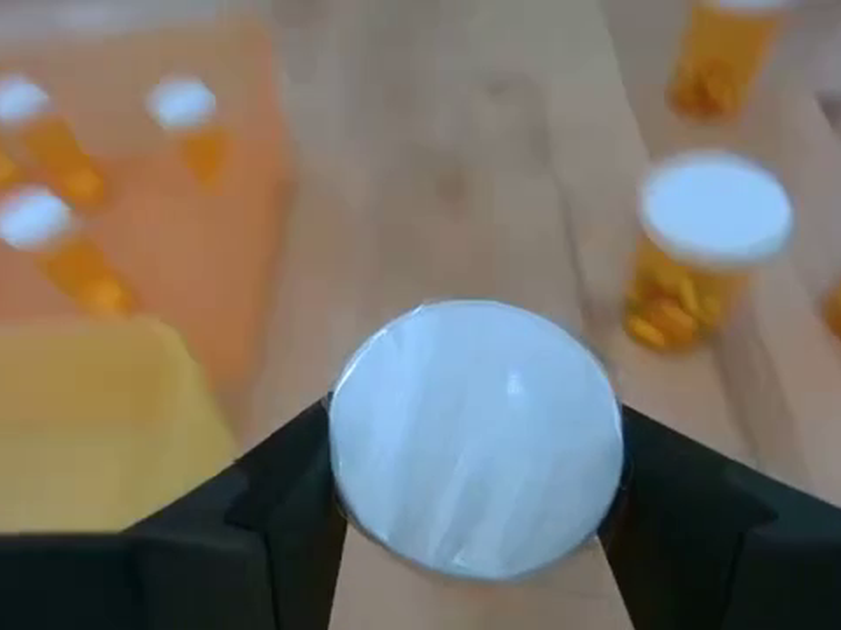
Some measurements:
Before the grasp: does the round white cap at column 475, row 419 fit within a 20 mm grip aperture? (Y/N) N
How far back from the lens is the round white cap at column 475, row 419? 87 mm
